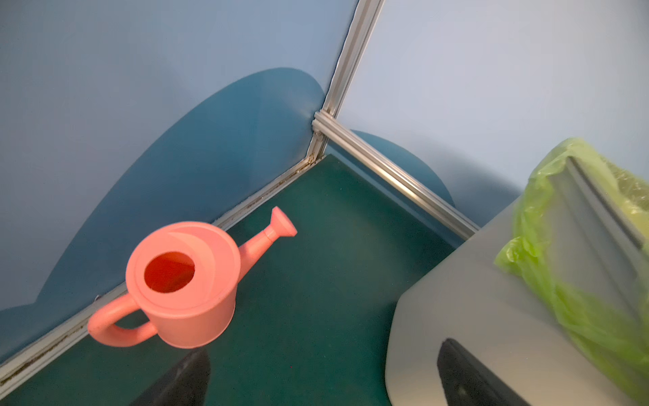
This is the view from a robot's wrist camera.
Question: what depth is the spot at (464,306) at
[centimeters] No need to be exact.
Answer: 23

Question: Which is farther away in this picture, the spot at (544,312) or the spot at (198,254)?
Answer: spot at (198,254)

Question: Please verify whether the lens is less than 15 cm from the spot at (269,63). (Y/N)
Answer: N

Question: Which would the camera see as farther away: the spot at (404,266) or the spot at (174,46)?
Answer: spot at (404,266)

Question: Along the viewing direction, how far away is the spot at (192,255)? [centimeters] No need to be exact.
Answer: 22

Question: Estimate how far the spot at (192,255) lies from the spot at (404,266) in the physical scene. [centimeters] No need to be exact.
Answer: 39

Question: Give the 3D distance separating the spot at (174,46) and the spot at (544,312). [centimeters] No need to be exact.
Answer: 35

